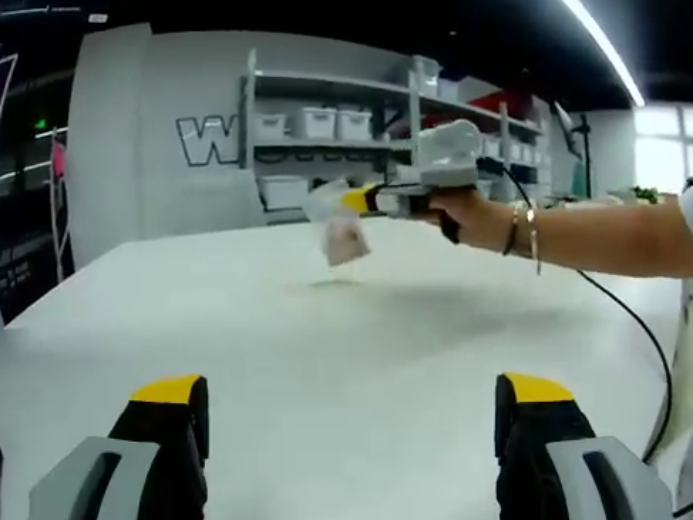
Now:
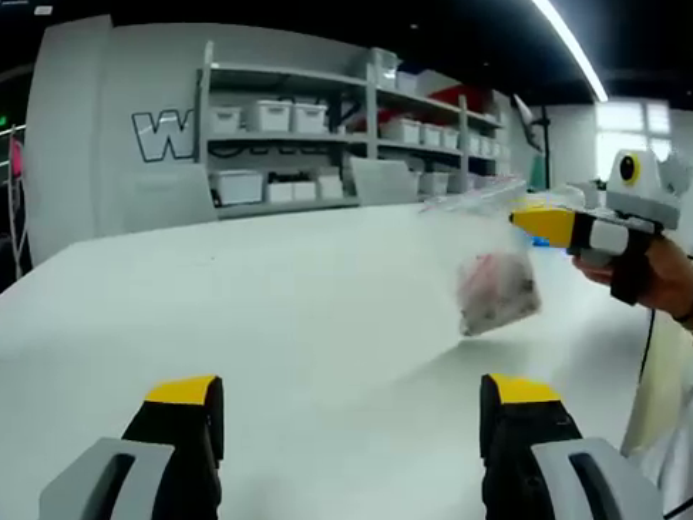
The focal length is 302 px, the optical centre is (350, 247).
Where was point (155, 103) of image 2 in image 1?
[200, 108]
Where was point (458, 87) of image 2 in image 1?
[499, 94]
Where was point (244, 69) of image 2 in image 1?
[287, 76]
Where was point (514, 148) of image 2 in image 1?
[555, 156]
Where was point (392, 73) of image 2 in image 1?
[433, 80]
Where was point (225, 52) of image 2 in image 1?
[268, 59]
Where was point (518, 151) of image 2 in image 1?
[559, 159]
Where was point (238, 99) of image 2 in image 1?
[283, 105]
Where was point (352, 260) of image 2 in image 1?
[408, 267]
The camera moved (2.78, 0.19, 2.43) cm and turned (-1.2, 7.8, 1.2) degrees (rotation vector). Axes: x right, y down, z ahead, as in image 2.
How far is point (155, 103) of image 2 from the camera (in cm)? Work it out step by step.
Same point in image 1: (200, 108)
Lens distortion: too large to triangulate
Estimated depth ≈ 233.1 cm
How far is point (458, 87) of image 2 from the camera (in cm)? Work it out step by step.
Same point in image 1: (499, 94)
Lens distortion: too large to triangulate
Estimated depth ≈ 448.2 cm
